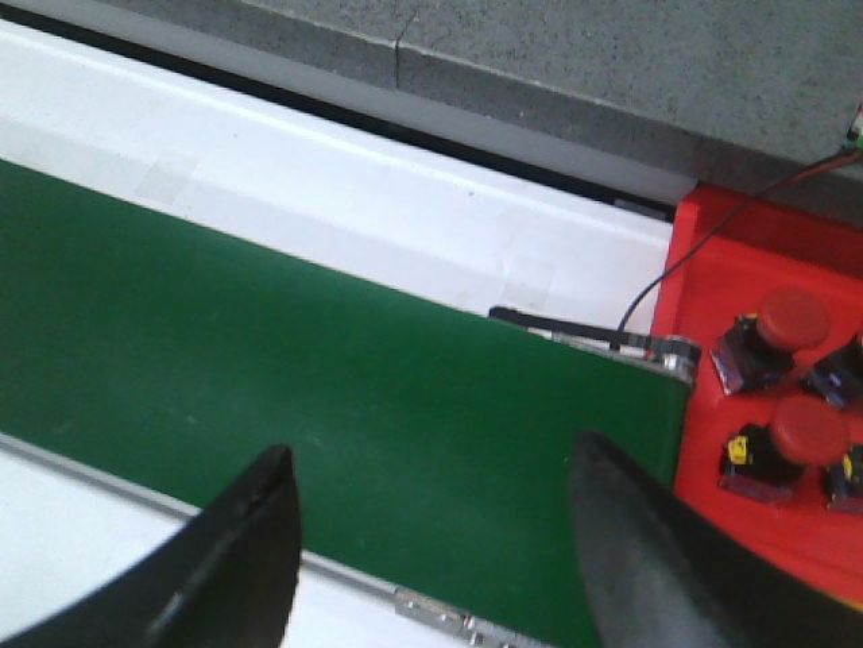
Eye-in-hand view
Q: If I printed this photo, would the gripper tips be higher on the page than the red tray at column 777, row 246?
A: No
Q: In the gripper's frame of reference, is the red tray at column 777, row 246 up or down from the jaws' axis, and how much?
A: Down 2.1 inches
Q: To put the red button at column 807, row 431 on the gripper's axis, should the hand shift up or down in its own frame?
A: Down
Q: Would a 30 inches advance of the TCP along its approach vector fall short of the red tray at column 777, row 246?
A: No
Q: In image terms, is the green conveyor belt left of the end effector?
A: Yes
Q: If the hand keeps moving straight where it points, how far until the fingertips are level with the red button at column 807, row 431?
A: Approximately 7.6 inches
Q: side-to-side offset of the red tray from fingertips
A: Right 9.5 inches
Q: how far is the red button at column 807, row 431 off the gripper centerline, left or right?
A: Right 7.2 inches
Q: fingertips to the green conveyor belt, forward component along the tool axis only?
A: Approximately 8.8 inches
